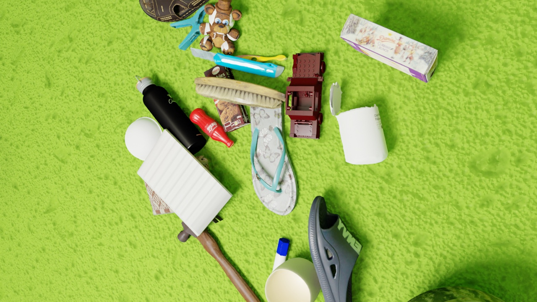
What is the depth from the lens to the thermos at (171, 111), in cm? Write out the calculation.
Opposite edges: (139, 78), (198, 151)
Physical size across the line of sight ≈ 21.7 cm
Size in pixels = √((198 - 139)² + (151 - 78)²) = 94 px
Focal length ≈ 380 px
Depth = focal length · physical size / size in pixels = 380 · 21.7 / 94 = 87.7 cm
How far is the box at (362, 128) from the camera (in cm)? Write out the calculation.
Opposite edges: (336, 82), (357, 164)
Physical size across the line of sight ≈ 15.7 cm
Size in pixels = √((357 - 336)² + (164 - 82)²) = 85 px
Depth = focal length · physical size / size in pixels = 380 · 15.7 / 85 = 70.2 cm
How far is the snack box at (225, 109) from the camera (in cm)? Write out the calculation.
Opposite edges: (214, 65), (238, 128)
Physical size across the line of sight ≈ 14.7 cm
Size in pixels = √((238 - 214)² + (128 - 65)²) = 67 px
Depth = focal length · physical size / size in pixels = 380 · 14.7 / 67 = 83.4 cm
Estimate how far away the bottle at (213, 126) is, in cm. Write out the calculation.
Opposite edges: (192, 111), (232, 145)
Physical size across the line of sight ≈ 11.9 cm
Size in pixels = √((232 - 192)² + (145 - 111)²) = 52 px
Depth = focal length · physical size / size in pixels = 380 · 11.9 / 52 = 87.0 cm
